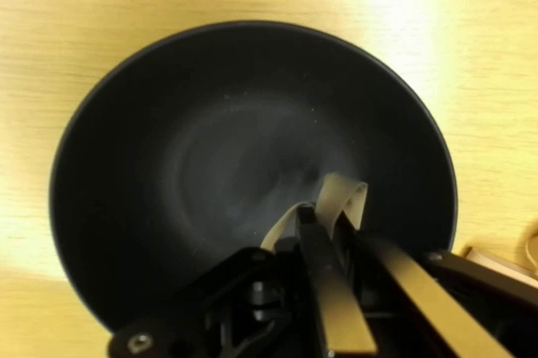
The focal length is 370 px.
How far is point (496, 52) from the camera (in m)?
0.191
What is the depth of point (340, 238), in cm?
15.1
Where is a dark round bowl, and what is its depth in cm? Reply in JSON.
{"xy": [250, 106], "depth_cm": 19.4}
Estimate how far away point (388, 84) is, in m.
0.137
